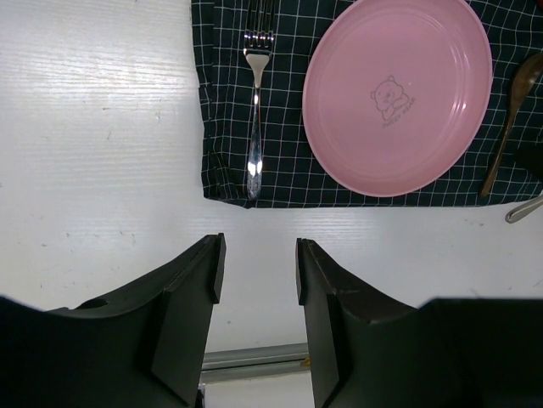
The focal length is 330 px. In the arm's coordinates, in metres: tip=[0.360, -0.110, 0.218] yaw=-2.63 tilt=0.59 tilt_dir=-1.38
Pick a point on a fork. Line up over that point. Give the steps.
Fork: at (254, 110)
Spot straight below the gripper: (225, 161)
Gap right in the image ≈ 0.030 m
Gap up in the image ≈ 0.049 m
Image right, in the arm's axes = (cos(yaw), sin(yaw)) = (cos(-2.63), sin(-2.63)) = (-0.872, -0.490)
Image up, in the arm's axes = (-sin(yaw), cos(yaw)) = (0.490, -0.872)
Move = gap right × image right + gap up × image up = 0.030 × (-0.872, -0.490) + 0.049 × (0.490, -0.872) = (-0.002, -0.057) m
Goal = tip + move = (0.360, -0.110) + (-0.002, -0.057) = (0.358, -0.167) m
Length of the move = √((-0.002)² + (-0.057)²) = 0.057 m
Lined up to begin with (within 0.02 m)? 0.057 ≥ 0.02, so no
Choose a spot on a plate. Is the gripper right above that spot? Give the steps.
Plate: at (397, 93)
Spot straight below the gripper: (225, 161)
Gap right in the image ≈ 0.179 m
Gap up in the image ≈ 0.066 m
Image right, in the arm's axes = (cos(yaw), sin(yaw)) = (cos(-2.63), sin(-2.63)) = (-0.872, -0.490)
Image up, in the arm's axes = (-sin(yaw), cos(yaw)) = (0.490, -0.872)
Move = gap right × image right + gap up × image up = 0.179 × (-0.872, -0.490) + 0.066 × (0.490, -0.872) = (-0.124, -0.145) m
Goal = tip + move = (0.360, -0.110) + (-0.124, -0.145) = (0.236, -0.255) m
Length of the move = √((-0.124)² + (-0.145)²) = 0.191 m
Lined up (within 0.02 m)? 0.191 ≥ 0.02, so no
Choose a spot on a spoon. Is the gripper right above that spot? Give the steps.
Spoon: at (509, 127)
Spot straight below the gripper: (225, 161)
Gap right in the image ≈ 0.321 m
Gap up in the image ≈ 0.032 m
Image right, in the arm's axes = (cos(yaw), sin(yaw)) = (cos(-2.63), sin(-2.63)) = (-0.872, -0.490)
Image up, in the arm's axes = (-sin(yaw), cos(yaw)) = (0.490, -0.872)
Move = gap right × image right + gap up × image up = 0.321 × (-0.872, -0.490) + 0.032 × (0.490, -0.872) = (-0.264, -0.185) m
Goal = tip + move = (0.360, -0.110) + (-0.264, -0.185) = (0.096, -0.295) m
Length of the move = √((-0.264)² + (-0.185)²) = 0.322 m
Lined up (within 0.02 m)? 0.322 ≥ 0.02, so no
